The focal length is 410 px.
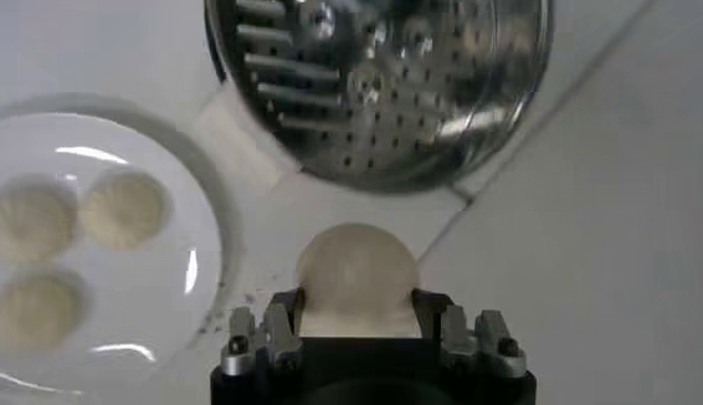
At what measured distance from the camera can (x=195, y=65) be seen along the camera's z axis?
47.5cm

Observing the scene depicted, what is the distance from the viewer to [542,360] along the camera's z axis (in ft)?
2.45

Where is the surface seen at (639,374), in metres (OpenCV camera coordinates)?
(0.582, 0.348, 0.833)

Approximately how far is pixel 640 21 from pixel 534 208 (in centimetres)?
35.5

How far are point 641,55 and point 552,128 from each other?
0.697ft

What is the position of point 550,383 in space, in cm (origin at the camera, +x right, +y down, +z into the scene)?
(37.1, 33.6, 76.2)

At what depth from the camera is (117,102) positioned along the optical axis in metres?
0.46

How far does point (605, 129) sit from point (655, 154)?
0.13 m

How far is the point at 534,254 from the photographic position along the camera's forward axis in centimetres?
69.3

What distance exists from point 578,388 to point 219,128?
0.80 metres

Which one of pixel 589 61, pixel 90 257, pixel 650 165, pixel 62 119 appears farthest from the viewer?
pixel 650 165

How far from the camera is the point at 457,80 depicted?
16.25 inches

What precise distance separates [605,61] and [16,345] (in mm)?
927

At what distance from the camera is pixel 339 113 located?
1.301ft

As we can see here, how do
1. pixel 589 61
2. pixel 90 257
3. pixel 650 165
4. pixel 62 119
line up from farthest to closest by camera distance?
1. pixel 650 165
2. pixel 589 61
3. pixel 90 257
4. pixel 62 119

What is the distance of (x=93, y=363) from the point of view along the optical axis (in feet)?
1.63

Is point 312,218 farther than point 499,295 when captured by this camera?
No

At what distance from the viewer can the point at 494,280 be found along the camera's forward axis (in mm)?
676

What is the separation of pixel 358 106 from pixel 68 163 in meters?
0.33

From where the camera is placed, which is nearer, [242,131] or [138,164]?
[138,164]

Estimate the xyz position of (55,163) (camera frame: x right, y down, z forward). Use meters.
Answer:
(-0.330, -0.043, 0.439)

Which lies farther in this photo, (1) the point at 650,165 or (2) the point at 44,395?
(1) the point at 650,165

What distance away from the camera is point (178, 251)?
49.7cm
